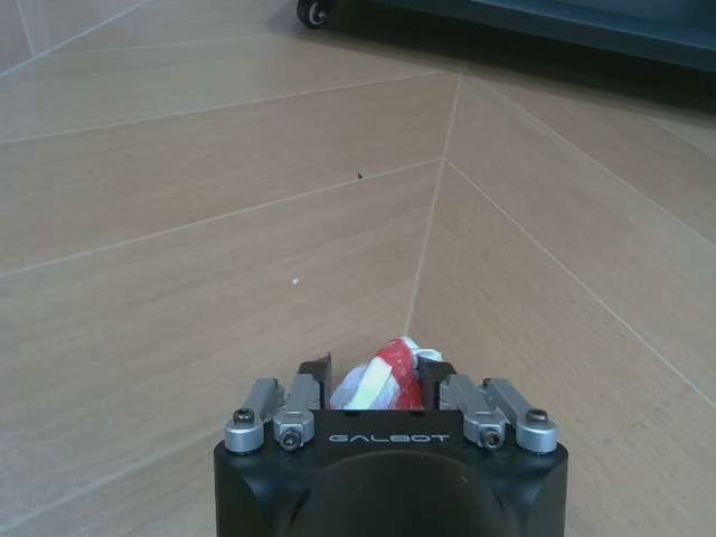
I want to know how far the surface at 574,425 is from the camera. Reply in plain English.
In this image, the depth of the surface at 574,425 is roughly 0.229 m.
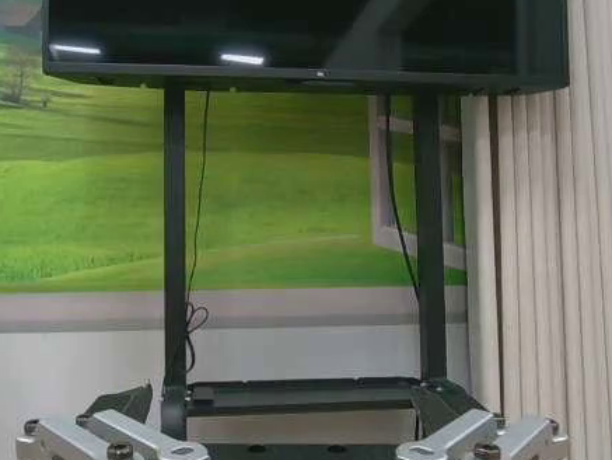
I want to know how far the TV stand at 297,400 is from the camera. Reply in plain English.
In this image, the depth of the TV stand at 297,400 is roughly 0.904 m.
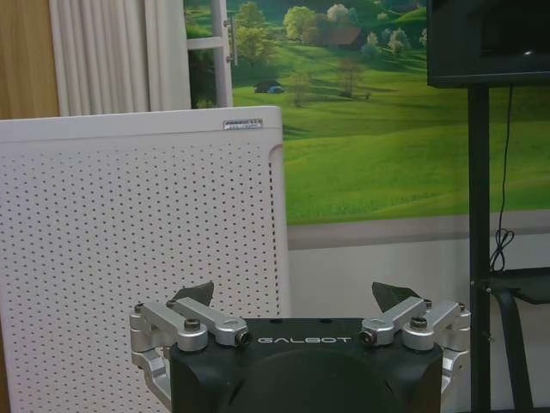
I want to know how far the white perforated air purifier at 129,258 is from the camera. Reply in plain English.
In this image, the depth of the white perforated air purifier at 129,258 is roughly 0.624 m.
